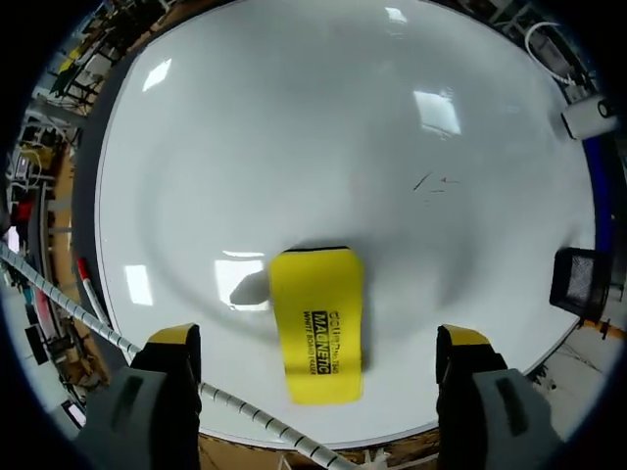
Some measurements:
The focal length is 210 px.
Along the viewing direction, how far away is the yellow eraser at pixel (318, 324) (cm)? It's about 11 centimetres away.
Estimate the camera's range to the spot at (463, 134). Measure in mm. The camera is 122 millimetres from the spot at (463, 134).
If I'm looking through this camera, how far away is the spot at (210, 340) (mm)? 138 millimetres, roughly.
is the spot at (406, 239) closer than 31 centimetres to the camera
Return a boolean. True
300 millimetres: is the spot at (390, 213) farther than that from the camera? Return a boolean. False
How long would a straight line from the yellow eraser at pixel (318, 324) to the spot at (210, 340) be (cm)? Close to 10 centimetres.
